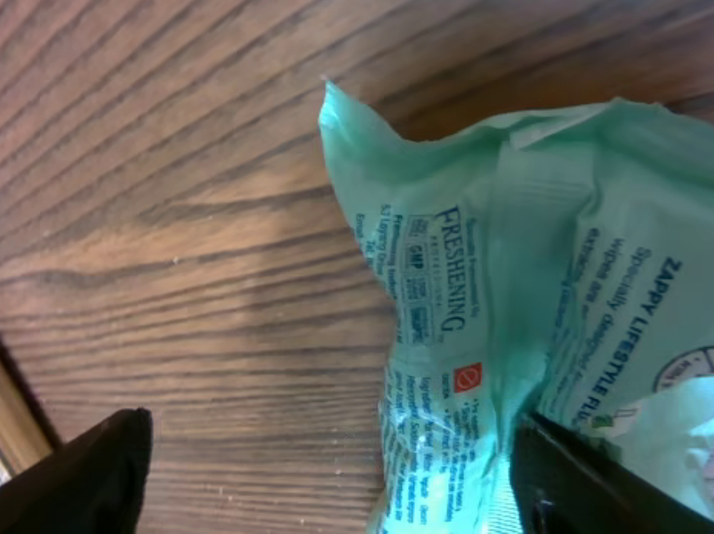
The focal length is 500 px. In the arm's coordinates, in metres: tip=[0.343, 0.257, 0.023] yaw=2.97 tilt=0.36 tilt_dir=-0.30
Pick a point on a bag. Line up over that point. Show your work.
Bag: at (591, 243)
Going straight down, the gripper lands at: (380, 344)
Gap right in the image ≈ 0.039 m
Gap up in the image ≈ 0.041 m
Image right, in the arm's axes = (cos(yaw), sin(yaw)) = (cos(2.97), sin(2.97)) = (-0.985, 0.171)
Image up, in the arm's axes = (-sin(yaw), cos(yaw)) = (-0.171, -0.985)
Move = gap right × image right + gap up × image up = 0.039 × (-0.985, 0.171) + 0.041 × (-0.171, -0.985) = (-0.045, -0.034) m
Goal = tip + move = (0.343, 0.257) + (-0.045, -0.034) = (0.298, 0.223) m
Distance to move = √((-0.045)² + (-0.034)²) = 0.056 m
Lined up already (within 0.02 m)? 0.056 ≥ 0.02, so no
